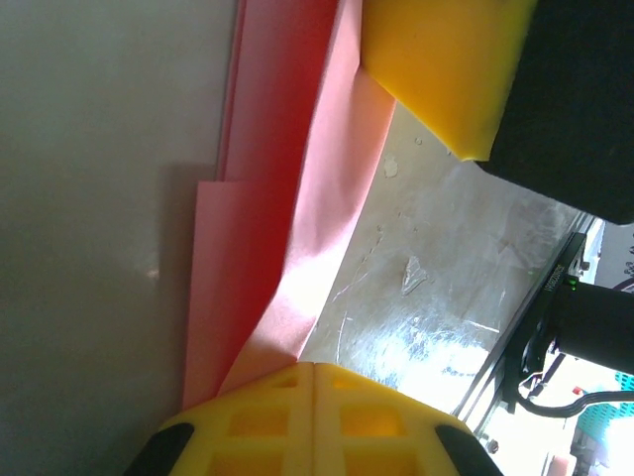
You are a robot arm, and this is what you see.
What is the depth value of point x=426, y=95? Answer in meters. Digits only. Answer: 0.076
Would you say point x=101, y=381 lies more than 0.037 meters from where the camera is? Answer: Yes
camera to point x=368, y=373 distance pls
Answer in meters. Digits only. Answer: 0.126
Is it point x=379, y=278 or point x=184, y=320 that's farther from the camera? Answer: point x=379, y=278
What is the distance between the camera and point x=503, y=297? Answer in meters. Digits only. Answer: 0.231
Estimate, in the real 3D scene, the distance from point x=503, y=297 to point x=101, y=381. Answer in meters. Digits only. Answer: 0.225
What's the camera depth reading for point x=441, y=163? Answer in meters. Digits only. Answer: 0.134
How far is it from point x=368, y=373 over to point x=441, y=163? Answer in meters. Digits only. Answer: 0.075
